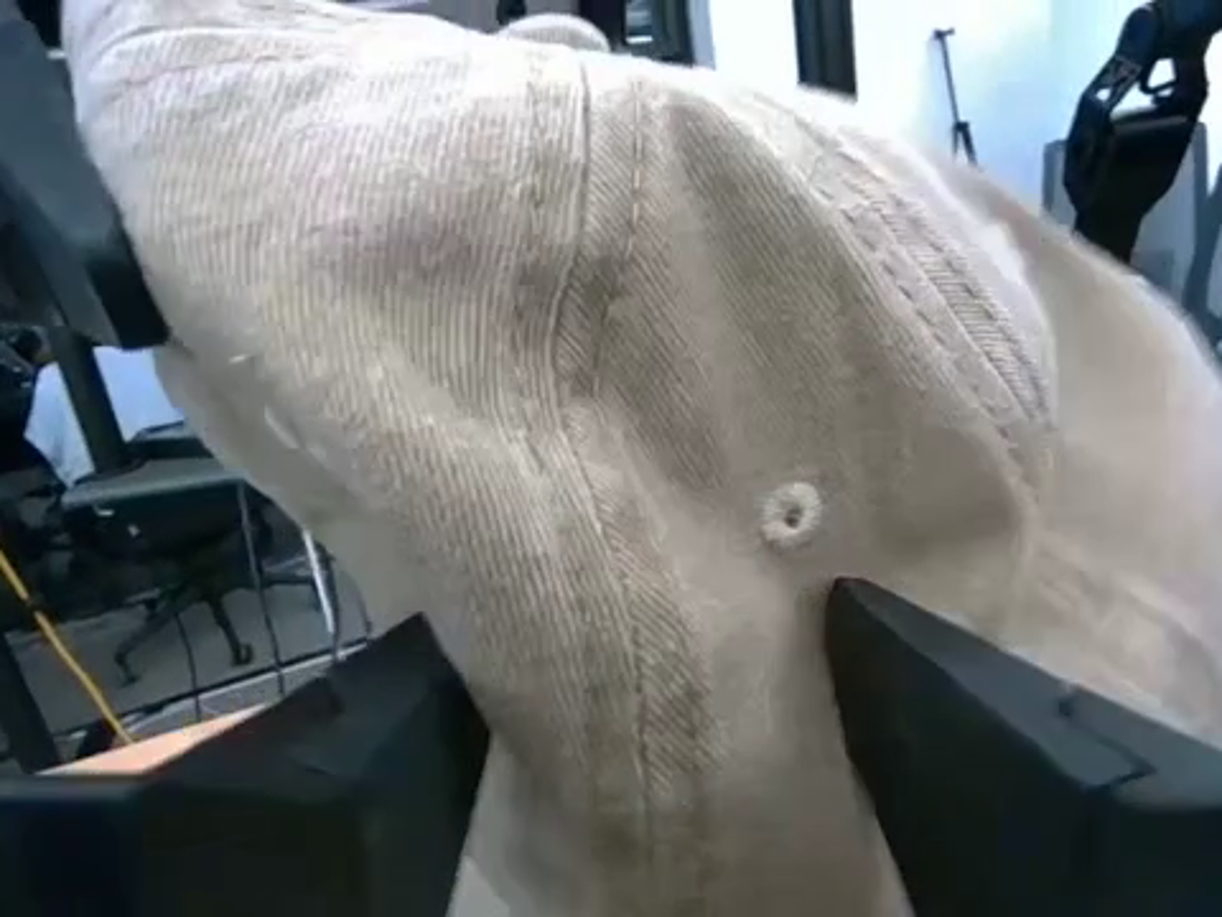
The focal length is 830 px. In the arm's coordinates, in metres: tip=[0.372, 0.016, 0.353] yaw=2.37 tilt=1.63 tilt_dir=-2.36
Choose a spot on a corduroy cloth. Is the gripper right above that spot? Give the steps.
Corduroy cloth: at (617, 459)
Spot straight below the gripper: (674, 610)
Offset right in the picture ≈ -0.003 m
Offset up in the picture ≈ -0.014 m (as if seen from straight overhead; perspective puts the point's pixel above the landing spot)
Picture right, in the arm's axes = (cos(yaw), sin(yaw)) = (cos(2.37), sin(2.37)) = (-0.717, 0.697)
Picture up, in the arm's axes = (-sin(yaw), cos(yaw)) = (-0.697, -0.717)
Move = offset right × picture right + offset up × picture up = -0.003 × (-0.717, 0.697) + (-0.014) × (-0.697, -0.717) = (0.012, 0.008) m
Target = tip + move = (0.372, 0.016) + (0.012, 0.008) = (0.384, 0.024) m
Distance to move = √(0.012² + 0.008²) = 0.014 m
Lined up (within 0.02 m)? 0.014 < 0.02, so yes
